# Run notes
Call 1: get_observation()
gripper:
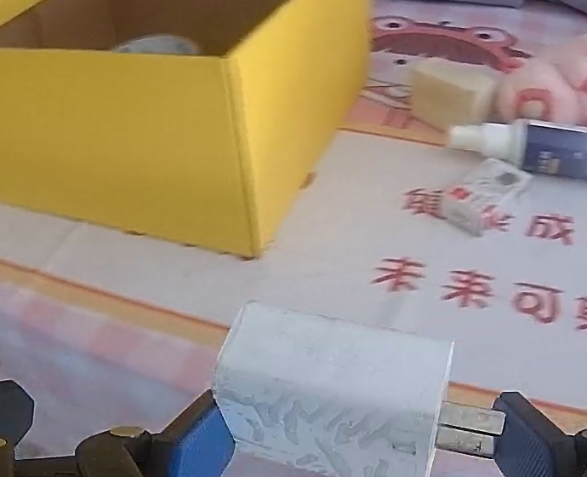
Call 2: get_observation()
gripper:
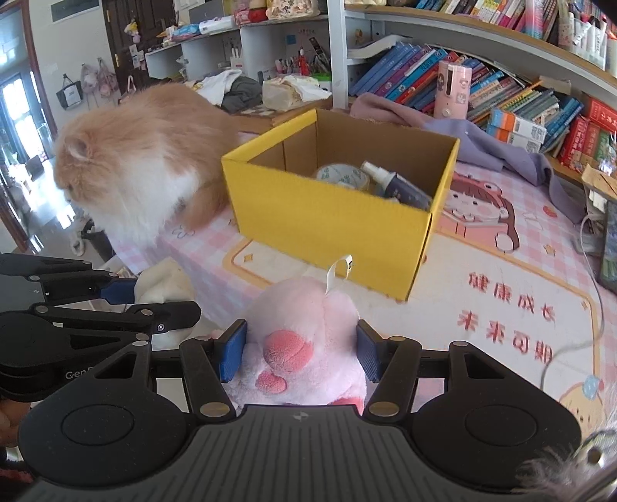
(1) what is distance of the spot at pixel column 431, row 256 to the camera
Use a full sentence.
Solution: Measured from the camera, the spot at pixel column 431, row 256 is 0.338 metres away.
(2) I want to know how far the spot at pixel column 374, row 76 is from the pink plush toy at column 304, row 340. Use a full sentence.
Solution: From the spot at pixel column 374, row 76 to the pink plush toy at column 304, row 340 it is 0.807 metres.
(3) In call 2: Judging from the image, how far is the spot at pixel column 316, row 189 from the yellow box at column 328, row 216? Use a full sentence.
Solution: The segment joining the spot at pixel column 316, row 189 and the yellow box at column 328, row 216 has a length of 0.029 metres.
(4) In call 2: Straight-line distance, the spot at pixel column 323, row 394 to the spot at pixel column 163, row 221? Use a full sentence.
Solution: The distance separating the spot at pixel column 323, row 394 and the spot at pixel column 163, row 221 is roughly 0.367 metres.
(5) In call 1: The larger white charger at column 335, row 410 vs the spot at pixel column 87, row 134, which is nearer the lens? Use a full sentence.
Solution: Comparing the larger white charger at column 335, row 410 with the spot at pixel column 87, row 134, the nearer to the camera is the larger white charger at column 335, row 410.
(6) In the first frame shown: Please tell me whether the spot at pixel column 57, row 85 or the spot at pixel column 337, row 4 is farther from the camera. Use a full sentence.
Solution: Checking the spot at pixel column 57, row 85 against the spot at pixel column 337, row 4, the farther from the camera turns out to be the spot at pixel column 337, row 4.
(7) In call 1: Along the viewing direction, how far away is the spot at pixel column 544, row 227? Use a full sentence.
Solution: Judging by eye, the spot at pixel column 544, row 227 is 0.346 metres from the camera.
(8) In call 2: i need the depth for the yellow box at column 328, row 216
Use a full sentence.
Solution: Seen from the camera, the yellow box at column 328, row 216 lies at a depth of 0.274 metres.
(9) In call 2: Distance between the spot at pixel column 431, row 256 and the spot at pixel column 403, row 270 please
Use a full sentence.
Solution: The segment joining the spot at pixel column 431, row 256 and the spot at pixel column 403, row 270 has a length of 0.101 metres.
